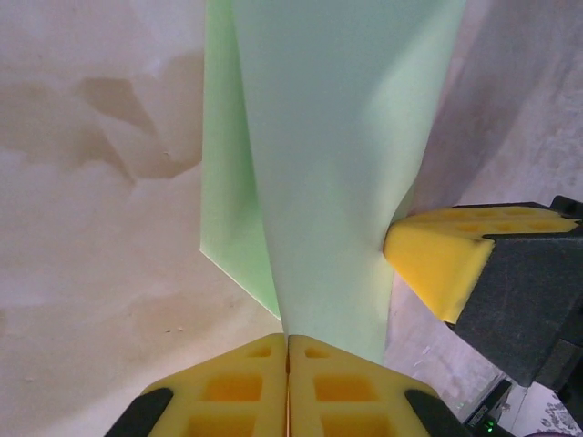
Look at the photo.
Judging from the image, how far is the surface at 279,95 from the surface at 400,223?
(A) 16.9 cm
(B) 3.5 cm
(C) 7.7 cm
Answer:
(C) 7.7 cm
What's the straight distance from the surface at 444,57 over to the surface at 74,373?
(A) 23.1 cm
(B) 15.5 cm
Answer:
(B) 15.5 cm
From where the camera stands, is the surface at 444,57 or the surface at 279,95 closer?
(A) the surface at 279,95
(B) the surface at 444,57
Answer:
(A) the surface at 279,95
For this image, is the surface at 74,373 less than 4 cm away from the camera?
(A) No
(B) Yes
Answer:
(A) No
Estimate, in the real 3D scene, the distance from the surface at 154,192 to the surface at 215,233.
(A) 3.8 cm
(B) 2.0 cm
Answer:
(B) 2.0 cm
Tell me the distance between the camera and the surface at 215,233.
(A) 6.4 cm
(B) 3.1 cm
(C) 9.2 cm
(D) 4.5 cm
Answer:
(C) 9.2 cm
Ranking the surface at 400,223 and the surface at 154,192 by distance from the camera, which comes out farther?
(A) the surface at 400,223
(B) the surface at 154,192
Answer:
(A) the surface at 400,223
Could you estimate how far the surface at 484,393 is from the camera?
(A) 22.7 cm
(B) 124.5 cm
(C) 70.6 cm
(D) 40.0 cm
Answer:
(D) 40.0 cm
